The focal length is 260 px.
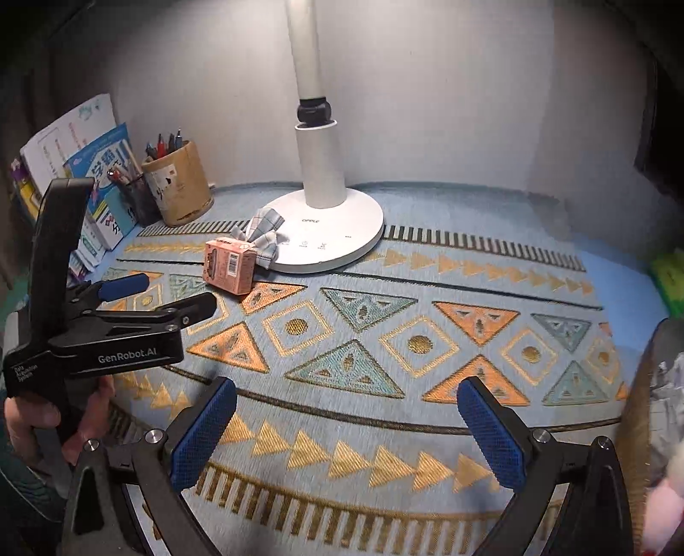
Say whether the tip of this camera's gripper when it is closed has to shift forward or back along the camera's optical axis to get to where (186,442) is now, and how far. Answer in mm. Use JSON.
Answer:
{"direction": "back", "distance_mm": 67}

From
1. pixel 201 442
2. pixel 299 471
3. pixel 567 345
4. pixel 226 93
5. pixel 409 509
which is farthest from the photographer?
pixel 226 93

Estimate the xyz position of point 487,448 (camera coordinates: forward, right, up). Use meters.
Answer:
(0.074, 0.052, -0.052)

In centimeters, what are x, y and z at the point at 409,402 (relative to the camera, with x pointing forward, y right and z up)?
(16.8, 4.4, -6.8)

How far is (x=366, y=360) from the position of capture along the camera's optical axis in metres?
0.192

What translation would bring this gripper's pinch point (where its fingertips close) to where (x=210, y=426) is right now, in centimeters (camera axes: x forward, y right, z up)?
(-5.0, -5.0, -0.8)

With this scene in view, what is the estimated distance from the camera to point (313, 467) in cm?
14.4

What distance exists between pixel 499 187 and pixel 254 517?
43.5 cm

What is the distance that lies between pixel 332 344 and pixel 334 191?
0.597 ft

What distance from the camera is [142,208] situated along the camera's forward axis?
0.355 m

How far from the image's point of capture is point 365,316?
0.218m

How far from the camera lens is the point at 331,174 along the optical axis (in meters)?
0.269

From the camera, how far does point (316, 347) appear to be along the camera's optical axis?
202 millimetres

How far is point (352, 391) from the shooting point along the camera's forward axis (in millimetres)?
177

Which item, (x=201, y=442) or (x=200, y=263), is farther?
(x=200, y=263)

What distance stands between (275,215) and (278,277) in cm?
6.2

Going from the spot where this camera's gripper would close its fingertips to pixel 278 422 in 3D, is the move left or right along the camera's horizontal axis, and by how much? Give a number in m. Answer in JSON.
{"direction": "left", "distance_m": 0.047}

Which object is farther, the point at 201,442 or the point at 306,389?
the point at 306,389

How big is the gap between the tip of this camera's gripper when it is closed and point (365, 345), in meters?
0.072

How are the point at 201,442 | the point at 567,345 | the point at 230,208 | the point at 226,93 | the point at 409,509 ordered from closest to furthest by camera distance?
the point at 201,442
the point at 409,509
the point at 567,345
the point at 226,93
the point at 230,208

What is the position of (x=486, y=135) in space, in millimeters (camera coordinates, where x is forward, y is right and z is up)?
(244, 175, 208)

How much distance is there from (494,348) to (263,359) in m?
0.185

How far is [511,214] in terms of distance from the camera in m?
0.291

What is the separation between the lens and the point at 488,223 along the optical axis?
290 millimetres

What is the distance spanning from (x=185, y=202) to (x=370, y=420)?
38.6cm

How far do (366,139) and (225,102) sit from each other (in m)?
0.217
